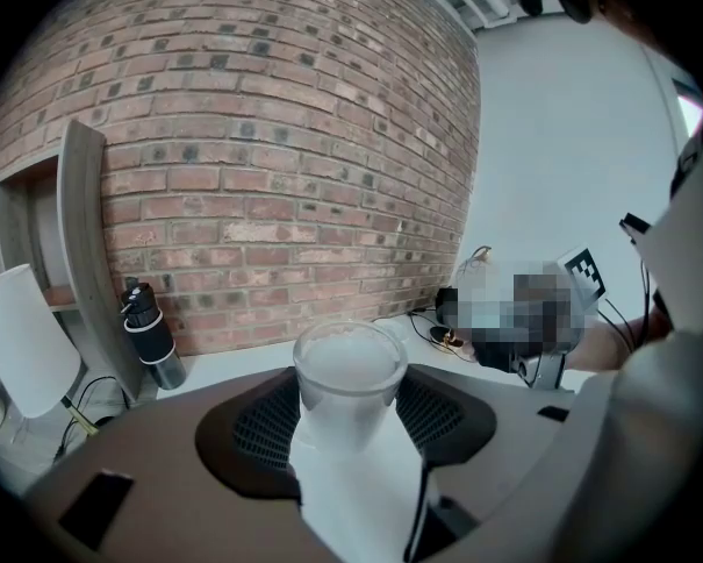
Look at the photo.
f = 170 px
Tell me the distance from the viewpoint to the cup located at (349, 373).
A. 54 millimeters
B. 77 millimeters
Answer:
B. 77 millimeters
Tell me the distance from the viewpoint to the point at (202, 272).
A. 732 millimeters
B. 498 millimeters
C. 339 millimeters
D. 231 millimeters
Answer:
C. 339 millimeters
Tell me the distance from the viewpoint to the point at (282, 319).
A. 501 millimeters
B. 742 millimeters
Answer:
A. 501 millimeters
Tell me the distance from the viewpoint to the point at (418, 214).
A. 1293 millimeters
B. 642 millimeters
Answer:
B. 642 millimeters
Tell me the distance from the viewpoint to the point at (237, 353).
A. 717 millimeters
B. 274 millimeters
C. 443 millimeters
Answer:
C. 443 millimeters
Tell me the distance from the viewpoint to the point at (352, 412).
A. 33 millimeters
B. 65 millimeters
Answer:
B. 65 millimeters
